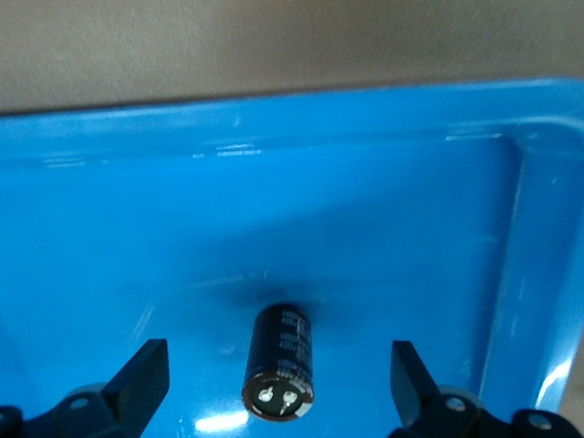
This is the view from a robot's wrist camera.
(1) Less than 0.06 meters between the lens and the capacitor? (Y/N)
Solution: N
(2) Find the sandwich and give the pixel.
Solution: no sandwich in view
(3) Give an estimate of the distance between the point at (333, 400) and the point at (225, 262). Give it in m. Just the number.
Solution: 0.108
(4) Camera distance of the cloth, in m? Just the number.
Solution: not in view
